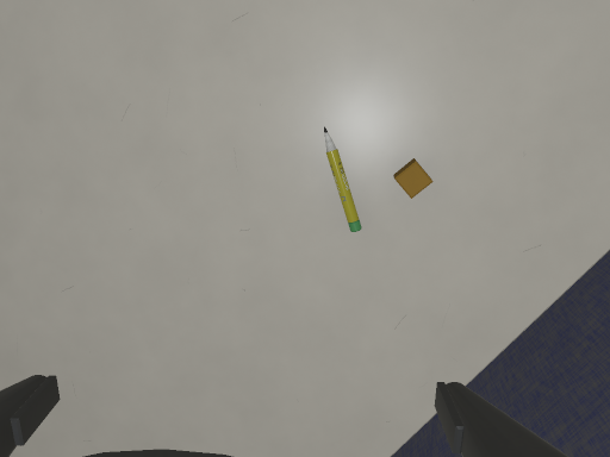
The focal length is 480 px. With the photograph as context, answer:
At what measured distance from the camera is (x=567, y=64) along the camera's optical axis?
354mm

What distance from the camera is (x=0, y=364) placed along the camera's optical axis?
49.7 centimetres

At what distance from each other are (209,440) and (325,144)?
1.049 ft

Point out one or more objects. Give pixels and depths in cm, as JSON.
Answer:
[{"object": "cube", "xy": [412, 179], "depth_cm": 37.0}, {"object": "pen", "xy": [342, 183], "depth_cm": 39.0}]

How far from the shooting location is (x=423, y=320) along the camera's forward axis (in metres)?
0.422

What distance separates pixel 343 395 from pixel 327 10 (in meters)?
0.335

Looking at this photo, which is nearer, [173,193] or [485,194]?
[485,194]

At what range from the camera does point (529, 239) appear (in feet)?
1.283

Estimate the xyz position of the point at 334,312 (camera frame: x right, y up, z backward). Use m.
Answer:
(0.026, -0.075, -0.431)

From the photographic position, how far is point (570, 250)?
38.9 cm

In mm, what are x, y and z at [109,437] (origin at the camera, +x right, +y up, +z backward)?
(-204, -218, -503)

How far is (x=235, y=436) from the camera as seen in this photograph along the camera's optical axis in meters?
0.481

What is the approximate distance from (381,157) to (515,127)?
103 millimetres

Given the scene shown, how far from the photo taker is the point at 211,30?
381mm

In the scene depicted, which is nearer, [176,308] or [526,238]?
[526,238]

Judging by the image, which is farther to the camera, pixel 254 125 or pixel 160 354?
pixel 160 354

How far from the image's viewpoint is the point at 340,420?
1.509 feet

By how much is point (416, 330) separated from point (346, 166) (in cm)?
15.8
